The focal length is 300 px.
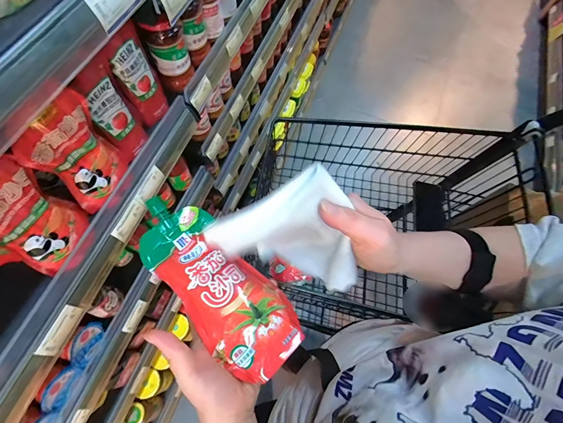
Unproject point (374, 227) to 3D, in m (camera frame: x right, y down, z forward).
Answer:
(0.081, 0.014, 0.262)

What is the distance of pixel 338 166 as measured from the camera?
0.836m

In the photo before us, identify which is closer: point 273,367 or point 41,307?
point 273,367

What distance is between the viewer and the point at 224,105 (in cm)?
76.3

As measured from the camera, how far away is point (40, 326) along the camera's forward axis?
1.288ft

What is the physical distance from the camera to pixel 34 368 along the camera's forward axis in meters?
0.401

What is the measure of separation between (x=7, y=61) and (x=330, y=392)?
0.476m

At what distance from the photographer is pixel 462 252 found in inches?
12.48

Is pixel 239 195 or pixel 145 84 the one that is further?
pixel 239 195

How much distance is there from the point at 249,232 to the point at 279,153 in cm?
57.1

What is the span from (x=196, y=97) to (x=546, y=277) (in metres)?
0.576

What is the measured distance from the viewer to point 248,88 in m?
0.848

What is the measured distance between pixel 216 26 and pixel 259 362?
602 mm

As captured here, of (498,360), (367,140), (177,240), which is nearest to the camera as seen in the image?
(498,360)

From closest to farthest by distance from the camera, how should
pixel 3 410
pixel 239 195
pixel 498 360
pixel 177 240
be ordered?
pixel 498 360 → pixel 177 240 → pixel 3 410 → pixel 239 195

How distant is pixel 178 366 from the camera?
256 mm

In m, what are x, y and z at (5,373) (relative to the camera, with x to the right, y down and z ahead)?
(-0.335, 0.196, 0.366)

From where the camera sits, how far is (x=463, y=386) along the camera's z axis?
0.809 ft

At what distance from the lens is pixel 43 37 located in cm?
27.4

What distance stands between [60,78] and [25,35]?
2.22 inches

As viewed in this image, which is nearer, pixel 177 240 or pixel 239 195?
pixel 177 240

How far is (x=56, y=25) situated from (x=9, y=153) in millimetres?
139

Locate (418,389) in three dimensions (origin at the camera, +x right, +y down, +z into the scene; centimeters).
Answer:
(12.9, 16.8, 28.4)
